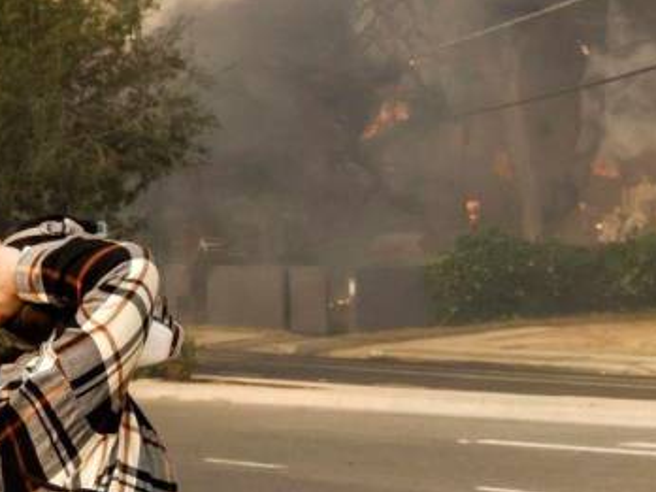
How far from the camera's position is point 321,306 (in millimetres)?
54269

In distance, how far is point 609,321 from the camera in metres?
52.0

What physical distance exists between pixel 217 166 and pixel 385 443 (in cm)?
5672

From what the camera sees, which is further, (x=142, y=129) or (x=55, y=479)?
(x=142, y=129)

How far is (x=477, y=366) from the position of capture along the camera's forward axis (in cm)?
3859

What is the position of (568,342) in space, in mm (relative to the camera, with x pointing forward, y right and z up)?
(43902, 5293, -2117)

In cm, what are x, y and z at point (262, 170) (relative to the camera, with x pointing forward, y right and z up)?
(7601, -249, 288)

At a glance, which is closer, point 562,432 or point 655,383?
point 562,432

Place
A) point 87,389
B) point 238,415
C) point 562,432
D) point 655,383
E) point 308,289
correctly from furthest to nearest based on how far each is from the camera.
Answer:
1. point 308,289
2. point 655,383
3. point 238,415
4. point 562,432
5. point 87,389

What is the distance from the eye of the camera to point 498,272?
5385cm

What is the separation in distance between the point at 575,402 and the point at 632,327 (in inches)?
989

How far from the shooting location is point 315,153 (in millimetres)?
78095

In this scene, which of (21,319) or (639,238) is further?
(639,238)

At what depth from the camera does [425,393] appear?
2499cm

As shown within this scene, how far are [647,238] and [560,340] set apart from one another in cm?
1174

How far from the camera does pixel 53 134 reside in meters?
33.7

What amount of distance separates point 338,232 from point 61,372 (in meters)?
74.5

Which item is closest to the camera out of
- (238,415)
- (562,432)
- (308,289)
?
(562,432)

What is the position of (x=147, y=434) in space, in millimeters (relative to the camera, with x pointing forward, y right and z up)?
(3753, -340, -356)

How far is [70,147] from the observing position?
3406 centimetres

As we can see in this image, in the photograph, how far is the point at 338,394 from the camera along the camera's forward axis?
2602cm

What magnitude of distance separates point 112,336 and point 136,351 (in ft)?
0.22

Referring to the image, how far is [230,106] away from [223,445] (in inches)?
2327
